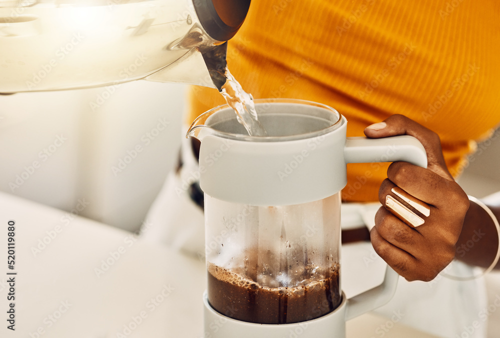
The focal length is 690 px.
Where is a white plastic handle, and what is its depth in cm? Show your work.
Location: (381, 154)
Edges: (369, 310), (387, 138)
Size in the image = √((387 − 369)² + (310 − 138)²) = 173 px
Actual size ≈ 12.3 cm
Depth = focal length × actual size / size in the image = 690 × 12.3 / 173 = 49.1 cm
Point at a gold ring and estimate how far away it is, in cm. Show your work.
Location: (406, 210)
Edges: (387, 195), (425, 221)
Size in the image = √((425 − 387)² + (221 − 195)²) = 46 px
Actual size ≈ 3.6 cm
Depth = focal length × actual size / size in the image = 690 × 3.6 / 46 = 54.0 cm
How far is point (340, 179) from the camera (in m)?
0.50
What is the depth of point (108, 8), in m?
0.49
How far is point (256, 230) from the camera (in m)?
0.50
